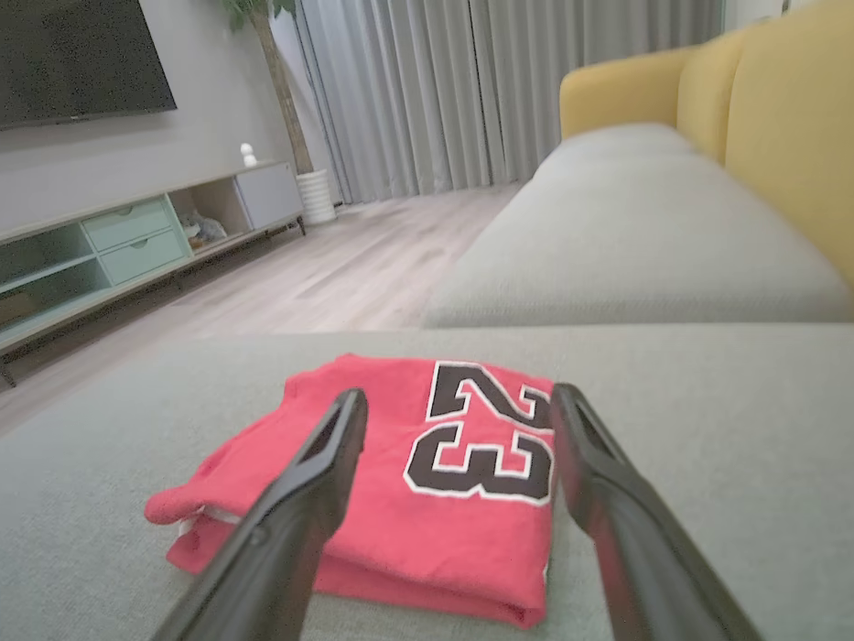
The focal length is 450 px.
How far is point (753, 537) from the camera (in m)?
0.20
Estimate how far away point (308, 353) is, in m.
0.48
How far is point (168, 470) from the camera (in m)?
0.33
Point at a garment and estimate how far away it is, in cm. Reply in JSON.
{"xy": [437, 548], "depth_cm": 20.1}
